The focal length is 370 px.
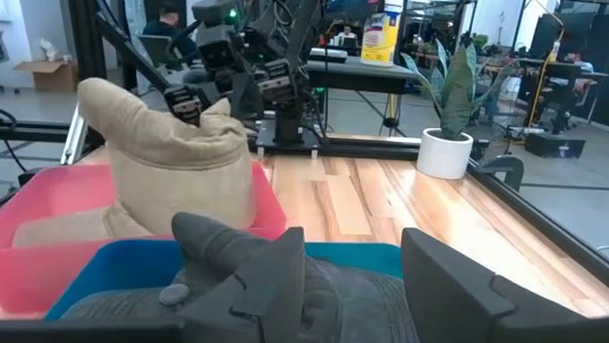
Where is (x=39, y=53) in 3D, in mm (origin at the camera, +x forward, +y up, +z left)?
(3757, 1161, 2621)

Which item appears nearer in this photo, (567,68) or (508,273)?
(508,273)

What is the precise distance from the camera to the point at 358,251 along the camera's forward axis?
322mm

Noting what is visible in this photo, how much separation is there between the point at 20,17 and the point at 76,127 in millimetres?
3985

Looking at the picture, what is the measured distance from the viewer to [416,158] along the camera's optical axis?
2.526ft

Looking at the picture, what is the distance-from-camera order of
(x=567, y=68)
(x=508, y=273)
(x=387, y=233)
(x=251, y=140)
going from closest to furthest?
1. (x=508, y=273)
2. (x=387, y=233)
3. (x=251, y=140)
4. (x=567, y=68)

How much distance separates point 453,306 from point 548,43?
4278 millimetres

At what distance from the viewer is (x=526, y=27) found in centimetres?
356.0

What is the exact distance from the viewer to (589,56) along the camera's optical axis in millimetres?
3487

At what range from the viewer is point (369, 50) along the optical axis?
1.13 m

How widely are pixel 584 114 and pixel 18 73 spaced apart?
18.506ft

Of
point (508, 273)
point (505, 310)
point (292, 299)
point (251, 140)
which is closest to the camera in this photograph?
point (505, 310)

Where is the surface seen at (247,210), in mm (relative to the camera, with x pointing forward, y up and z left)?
(400, -42, 61)

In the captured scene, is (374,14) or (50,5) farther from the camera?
(50,5)

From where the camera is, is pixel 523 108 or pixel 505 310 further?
pixel 523 108

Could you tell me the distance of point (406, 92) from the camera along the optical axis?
1071 millimetres

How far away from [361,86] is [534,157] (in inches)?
118.27

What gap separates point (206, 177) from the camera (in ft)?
1.21

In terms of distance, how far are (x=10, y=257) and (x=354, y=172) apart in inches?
20.18

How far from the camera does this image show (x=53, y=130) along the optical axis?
745mm

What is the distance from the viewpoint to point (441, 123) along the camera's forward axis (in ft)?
2.21

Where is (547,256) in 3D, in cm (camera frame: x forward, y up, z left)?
(45.9, -11.0, -31.7)

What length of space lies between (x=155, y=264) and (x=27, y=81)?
442.4 centimetres
